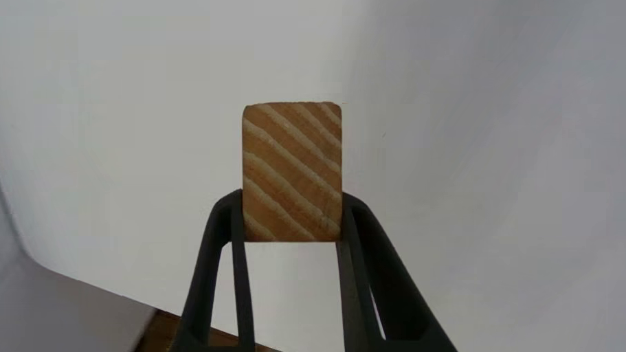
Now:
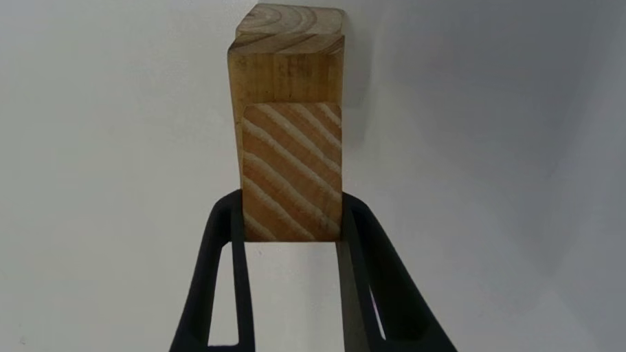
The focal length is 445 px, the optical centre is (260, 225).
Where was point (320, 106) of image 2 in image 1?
moved
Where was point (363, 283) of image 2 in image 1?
on the gripper
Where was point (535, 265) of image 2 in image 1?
out of view
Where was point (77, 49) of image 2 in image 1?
out of view
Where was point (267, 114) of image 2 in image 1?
moved
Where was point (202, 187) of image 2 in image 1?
out of view
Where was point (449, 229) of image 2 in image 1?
out of view
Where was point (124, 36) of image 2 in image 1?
out of view
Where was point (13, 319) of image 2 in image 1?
out of view
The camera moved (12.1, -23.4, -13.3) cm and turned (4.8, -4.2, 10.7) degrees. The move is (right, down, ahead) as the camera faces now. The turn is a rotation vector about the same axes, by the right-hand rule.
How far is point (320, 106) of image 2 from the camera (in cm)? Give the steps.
Same point in image 1: it moved, so can't triangulate
Depth ≈ 10.0 cm
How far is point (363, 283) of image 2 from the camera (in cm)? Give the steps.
Same point in image 1: it moves with the camera, so can't triangulate
Depth ≈ 8.8 cm
